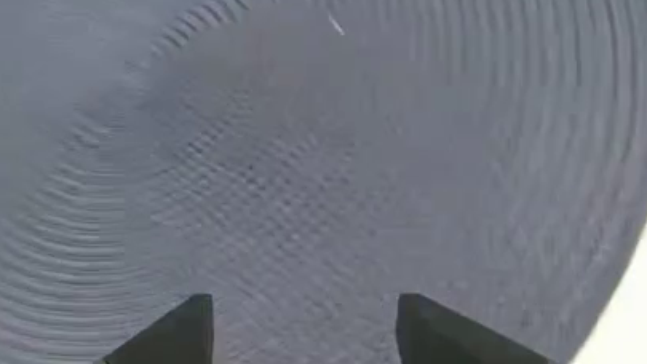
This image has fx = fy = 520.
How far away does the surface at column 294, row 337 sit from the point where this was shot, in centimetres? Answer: In camera coordinates, the surface at column 294, row 337 has a depth of 14.9 cm.
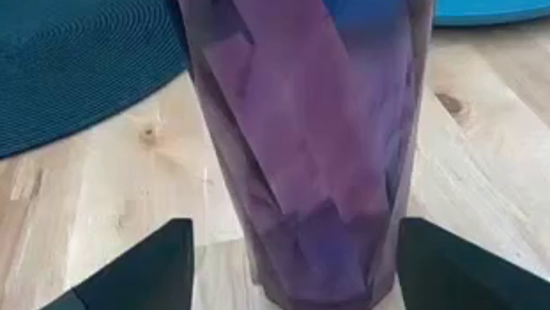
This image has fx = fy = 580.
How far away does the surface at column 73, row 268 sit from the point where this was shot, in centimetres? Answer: In camera coordinates, the surface at column 73, row 268 has a depth of 27.5 cm.
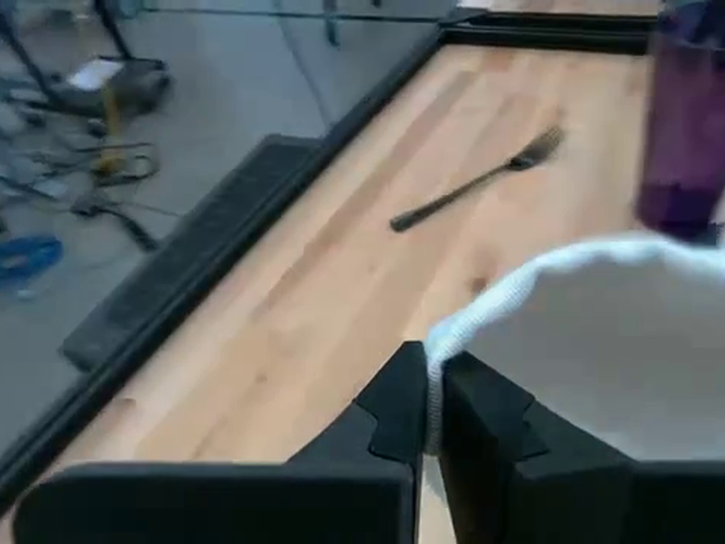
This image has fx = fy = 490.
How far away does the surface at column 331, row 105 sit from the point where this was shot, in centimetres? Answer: In camera coordinates, the surface at column 331, row 105 has a depth of 236.9 cm.
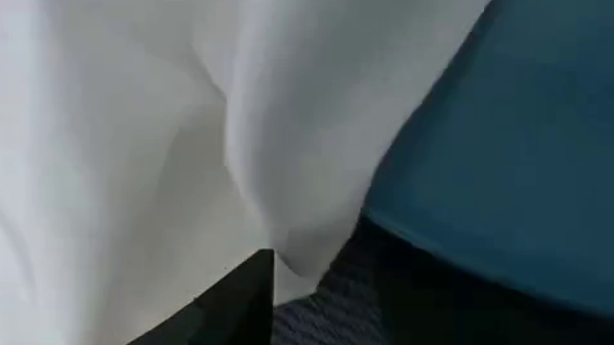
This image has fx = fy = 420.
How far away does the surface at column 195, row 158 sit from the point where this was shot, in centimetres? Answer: In camera coordinates, the surface at column 195, row 158 has a depth of 12.6 cm.
